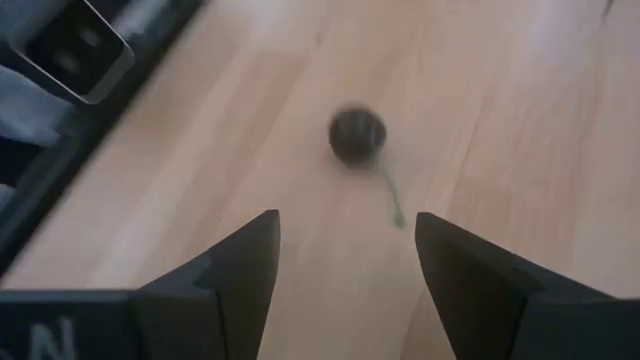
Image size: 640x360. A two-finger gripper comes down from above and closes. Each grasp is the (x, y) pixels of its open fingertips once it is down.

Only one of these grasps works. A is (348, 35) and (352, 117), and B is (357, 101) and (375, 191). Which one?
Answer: B

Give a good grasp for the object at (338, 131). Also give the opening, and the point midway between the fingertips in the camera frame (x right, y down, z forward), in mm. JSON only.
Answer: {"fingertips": [[307, 151], [409, 139]], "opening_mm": 49, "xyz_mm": [19, -16, 158]}

